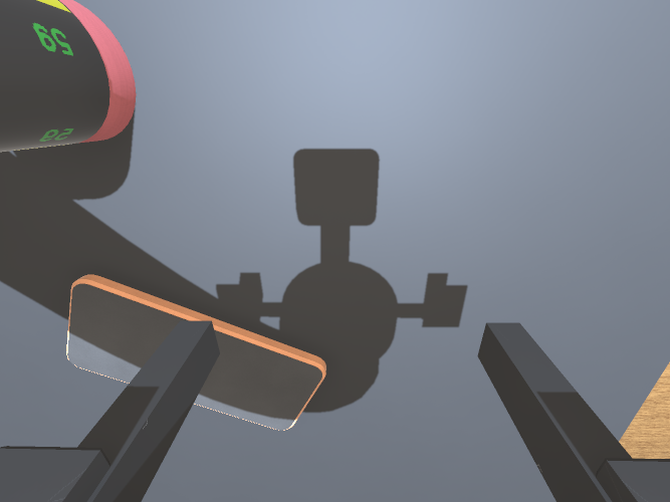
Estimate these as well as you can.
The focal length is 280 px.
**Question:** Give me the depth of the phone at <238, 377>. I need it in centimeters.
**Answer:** 18.8 cm.

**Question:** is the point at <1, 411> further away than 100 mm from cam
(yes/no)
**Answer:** Yes.

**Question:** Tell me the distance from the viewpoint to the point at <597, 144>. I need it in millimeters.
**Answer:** 124 mm.

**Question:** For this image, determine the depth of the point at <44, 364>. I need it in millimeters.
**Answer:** 202 mm.

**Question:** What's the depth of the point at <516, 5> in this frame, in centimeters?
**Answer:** 10.4 cm.

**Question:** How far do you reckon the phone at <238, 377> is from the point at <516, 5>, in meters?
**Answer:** 0.236 m.

